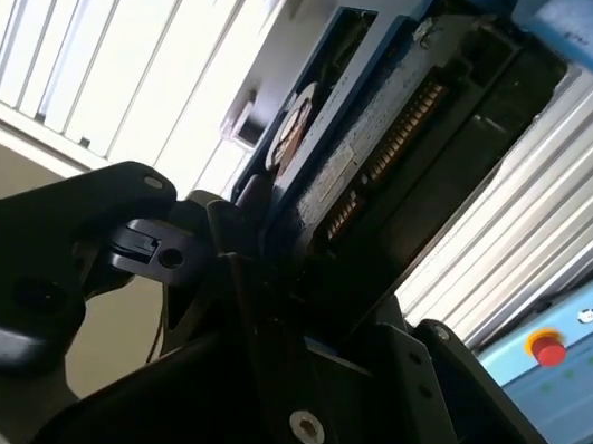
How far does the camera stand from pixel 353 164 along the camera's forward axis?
0.335 ft

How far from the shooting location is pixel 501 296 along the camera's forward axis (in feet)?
1.542

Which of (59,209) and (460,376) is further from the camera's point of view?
(460,376)

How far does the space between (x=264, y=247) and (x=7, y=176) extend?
1.204ft

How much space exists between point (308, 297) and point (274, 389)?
0.038 m

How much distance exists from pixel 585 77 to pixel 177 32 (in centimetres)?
33.1

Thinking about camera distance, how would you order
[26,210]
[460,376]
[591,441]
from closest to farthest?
1. [26,210]
2. [460,376]
3. [591,441]

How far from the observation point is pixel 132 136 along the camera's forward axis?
1.231 ft

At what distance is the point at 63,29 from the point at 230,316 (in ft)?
1.140

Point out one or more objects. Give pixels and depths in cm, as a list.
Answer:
- disk (367,137): 10.1 cm

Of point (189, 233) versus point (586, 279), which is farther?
point (586, 279)

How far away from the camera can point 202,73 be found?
355 mm

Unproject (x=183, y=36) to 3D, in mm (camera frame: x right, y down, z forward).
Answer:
(-88, -144, 342)

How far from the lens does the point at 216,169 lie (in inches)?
15.40

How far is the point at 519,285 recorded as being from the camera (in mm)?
464

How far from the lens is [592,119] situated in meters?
0.389

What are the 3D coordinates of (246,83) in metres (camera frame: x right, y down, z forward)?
(-0.041, -0.112, 0.358)

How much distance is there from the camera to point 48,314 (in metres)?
0.064
